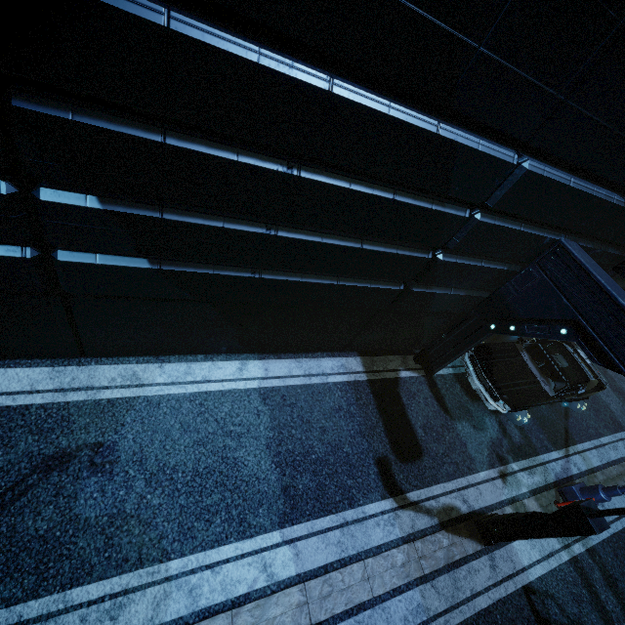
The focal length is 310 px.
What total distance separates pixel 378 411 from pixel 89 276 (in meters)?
6.87

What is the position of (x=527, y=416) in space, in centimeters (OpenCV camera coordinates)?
(588, 284, 853)

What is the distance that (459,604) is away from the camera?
243 inches

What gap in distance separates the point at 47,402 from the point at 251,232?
4.90m

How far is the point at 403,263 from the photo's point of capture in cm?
579

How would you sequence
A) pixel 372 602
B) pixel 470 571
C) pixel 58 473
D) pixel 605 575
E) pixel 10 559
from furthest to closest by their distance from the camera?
1. pixel 605 575
2. pixel 470 571
3. pixel 372 602
4. pixel 58 473
5. pixel 10 559

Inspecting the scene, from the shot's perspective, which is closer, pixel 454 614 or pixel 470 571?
pixel 454 614

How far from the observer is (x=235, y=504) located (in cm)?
575

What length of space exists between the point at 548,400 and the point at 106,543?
34.4ft

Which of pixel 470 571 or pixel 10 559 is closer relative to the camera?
pixel 10 559

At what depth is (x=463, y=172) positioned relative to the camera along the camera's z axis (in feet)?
14.4

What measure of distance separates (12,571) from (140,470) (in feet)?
5.95

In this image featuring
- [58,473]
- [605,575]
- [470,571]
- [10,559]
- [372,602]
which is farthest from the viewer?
[605,575]

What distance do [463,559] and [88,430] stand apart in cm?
803

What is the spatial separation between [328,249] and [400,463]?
5.59 metres

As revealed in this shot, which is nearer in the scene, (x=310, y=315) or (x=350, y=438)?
(x=310, y=315)

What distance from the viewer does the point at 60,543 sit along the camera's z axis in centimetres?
464

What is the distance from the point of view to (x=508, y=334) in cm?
738

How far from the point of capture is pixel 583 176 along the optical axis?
5.63m

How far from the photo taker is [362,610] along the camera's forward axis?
5.55 meters

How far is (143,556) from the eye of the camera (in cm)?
489

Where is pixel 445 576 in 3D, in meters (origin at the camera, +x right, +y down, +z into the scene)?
(2.73, 5.42, 6.41)

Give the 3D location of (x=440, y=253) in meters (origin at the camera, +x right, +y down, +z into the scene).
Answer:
(2.46, -1.13, 5.98)
